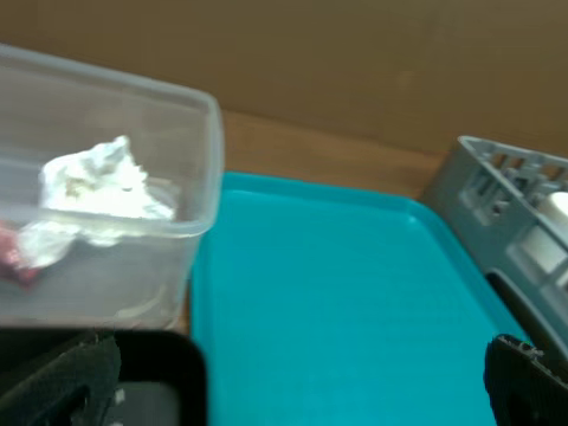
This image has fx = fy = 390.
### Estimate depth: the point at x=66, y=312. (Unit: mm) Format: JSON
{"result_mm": 255}

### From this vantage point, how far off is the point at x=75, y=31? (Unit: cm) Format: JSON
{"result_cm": 49.6}

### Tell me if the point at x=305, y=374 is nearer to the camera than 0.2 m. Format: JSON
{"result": false}

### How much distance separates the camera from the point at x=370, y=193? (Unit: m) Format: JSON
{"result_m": 0.471}

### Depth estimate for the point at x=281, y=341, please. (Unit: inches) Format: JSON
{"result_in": 11.3}

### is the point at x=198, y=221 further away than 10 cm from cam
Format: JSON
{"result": true}

